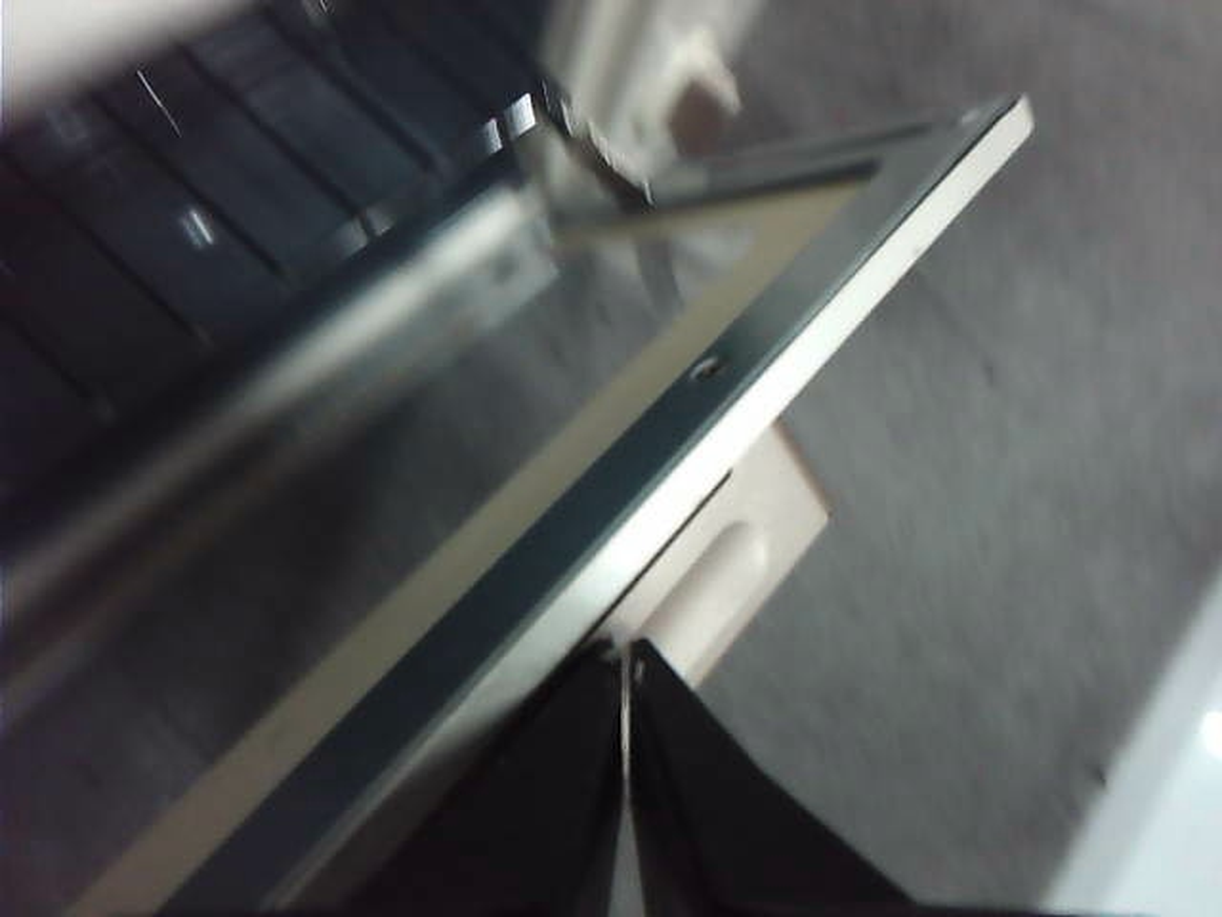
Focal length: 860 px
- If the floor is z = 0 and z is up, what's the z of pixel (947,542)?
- 0.0 inches
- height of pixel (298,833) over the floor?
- 7.2 inches
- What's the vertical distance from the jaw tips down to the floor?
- 6.2 inches
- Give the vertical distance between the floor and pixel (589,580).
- 7.4 inches
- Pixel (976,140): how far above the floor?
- 7.7 inches
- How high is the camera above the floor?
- 11.3 inches
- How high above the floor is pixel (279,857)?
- 7.2 inches
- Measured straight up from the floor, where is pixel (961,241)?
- 0.0 inches
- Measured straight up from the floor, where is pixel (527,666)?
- 7.3 inches
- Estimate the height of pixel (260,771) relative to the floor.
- 6.5 inches
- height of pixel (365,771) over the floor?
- 7.3 inches
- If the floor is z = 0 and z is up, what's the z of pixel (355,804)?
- 7.4 inches
